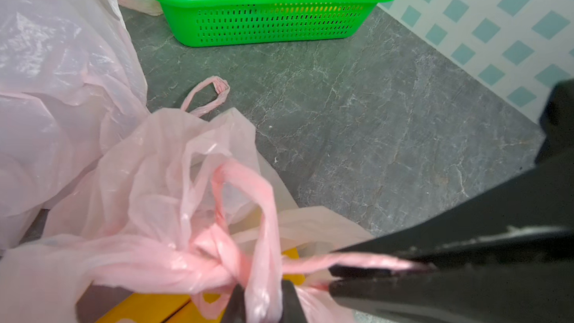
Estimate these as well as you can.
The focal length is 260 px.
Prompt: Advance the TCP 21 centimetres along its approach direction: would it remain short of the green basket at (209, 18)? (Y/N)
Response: Y.

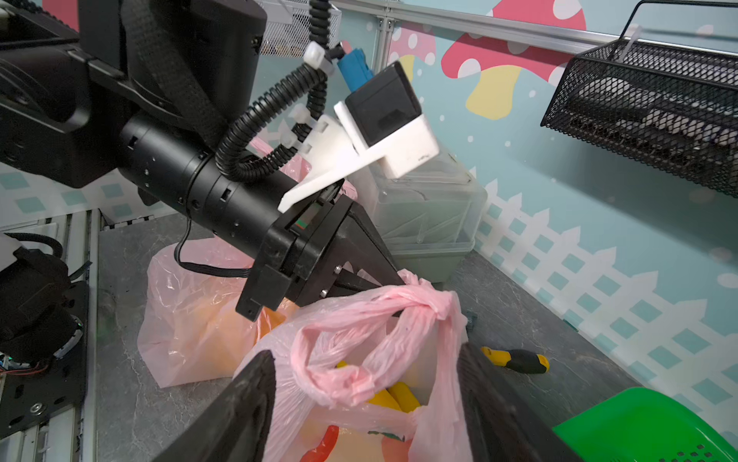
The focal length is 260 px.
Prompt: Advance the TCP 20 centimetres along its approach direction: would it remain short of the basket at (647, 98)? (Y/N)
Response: Y.

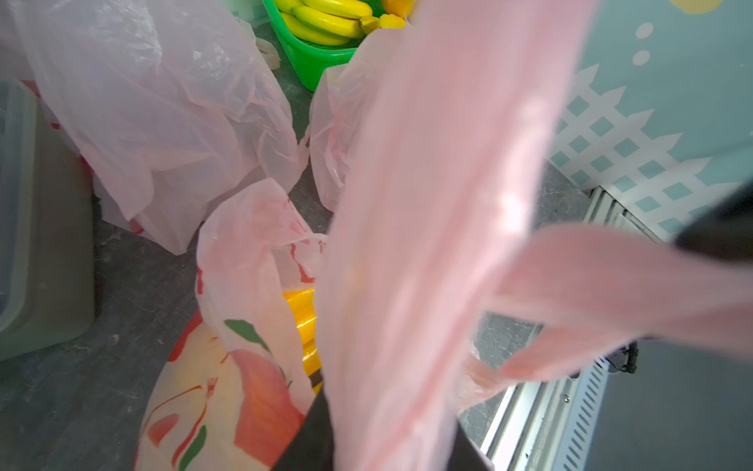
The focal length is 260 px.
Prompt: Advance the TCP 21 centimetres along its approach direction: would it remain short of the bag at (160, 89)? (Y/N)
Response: N.

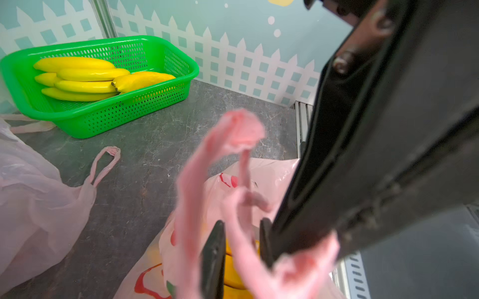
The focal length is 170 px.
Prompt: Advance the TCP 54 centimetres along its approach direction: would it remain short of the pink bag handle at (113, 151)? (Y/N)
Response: N.

